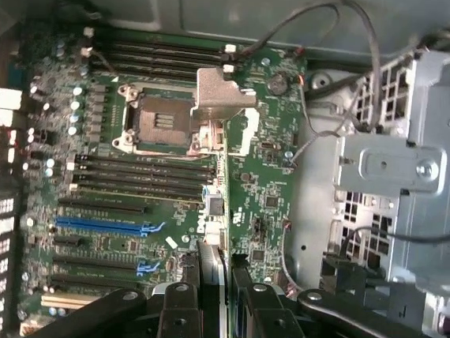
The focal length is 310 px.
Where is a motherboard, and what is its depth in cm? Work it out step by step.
Location: (158, 147)
Endpoints: (23, 177), (292, 198)
Apparent size = sqrt((292 - 23)**2 + (198 - 177)**2) = 270 px
Physical size ~ 28.5 cm
Depth = focal length * physical size / apparent size = 310 * 28.5 / 270 = 32.7 cm
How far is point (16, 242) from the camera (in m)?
0.33
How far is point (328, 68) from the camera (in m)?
0.34
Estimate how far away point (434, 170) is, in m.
0.26
